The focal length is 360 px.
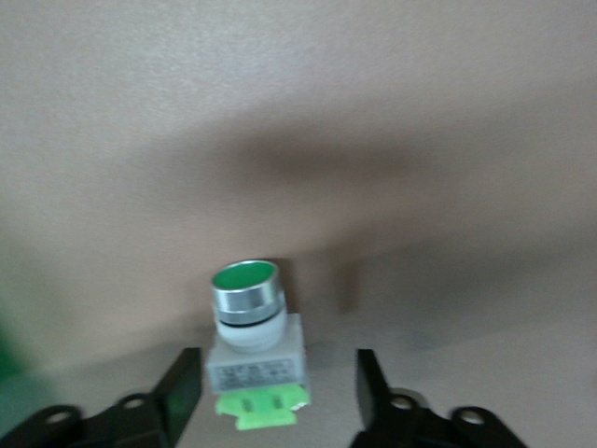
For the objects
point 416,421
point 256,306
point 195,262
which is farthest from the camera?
point 195,262

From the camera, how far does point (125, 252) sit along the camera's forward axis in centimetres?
15.0

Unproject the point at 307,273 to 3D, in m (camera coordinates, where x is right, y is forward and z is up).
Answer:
(0.003, 0.157, -0.020)

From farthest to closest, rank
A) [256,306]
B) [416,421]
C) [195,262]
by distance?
[195,262], [256,306], [416,421]

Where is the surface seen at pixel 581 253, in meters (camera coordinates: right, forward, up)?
(0.124, 0.159, -0.011)

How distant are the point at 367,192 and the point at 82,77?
0.112 meters

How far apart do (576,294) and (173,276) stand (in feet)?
0.601

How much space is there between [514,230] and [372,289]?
0.066 metres

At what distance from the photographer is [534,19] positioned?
0.411 ft

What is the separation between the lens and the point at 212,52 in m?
0.125

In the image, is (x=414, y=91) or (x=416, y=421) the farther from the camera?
(x=414, y=91)

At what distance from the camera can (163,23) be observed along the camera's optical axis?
121mm

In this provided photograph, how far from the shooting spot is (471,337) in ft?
0.567

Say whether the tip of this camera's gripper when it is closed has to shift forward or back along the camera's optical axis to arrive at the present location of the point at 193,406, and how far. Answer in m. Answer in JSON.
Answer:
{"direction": "back", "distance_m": 0.018}

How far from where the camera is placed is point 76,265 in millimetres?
151

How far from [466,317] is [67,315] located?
0.597 ft

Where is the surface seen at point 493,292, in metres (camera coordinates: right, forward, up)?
(0.088, 0.164, -0.030)

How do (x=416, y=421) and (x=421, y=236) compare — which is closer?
(x=416, y=421)

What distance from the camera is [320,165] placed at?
0.141 meters

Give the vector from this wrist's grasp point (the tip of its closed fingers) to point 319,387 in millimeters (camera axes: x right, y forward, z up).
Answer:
(19, 15, -17)

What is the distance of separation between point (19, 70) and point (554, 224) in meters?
0.215

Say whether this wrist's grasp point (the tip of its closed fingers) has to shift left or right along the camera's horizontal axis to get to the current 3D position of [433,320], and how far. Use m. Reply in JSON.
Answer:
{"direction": "right", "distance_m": 0.072}

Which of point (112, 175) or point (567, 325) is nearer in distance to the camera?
point (112, 175)

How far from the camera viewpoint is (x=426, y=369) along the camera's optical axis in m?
0.179

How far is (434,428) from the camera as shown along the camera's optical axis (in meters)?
0.106

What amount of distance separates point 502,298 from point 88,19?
0.199m

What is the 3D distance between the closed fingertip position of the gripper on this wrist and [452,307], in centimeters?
8.4
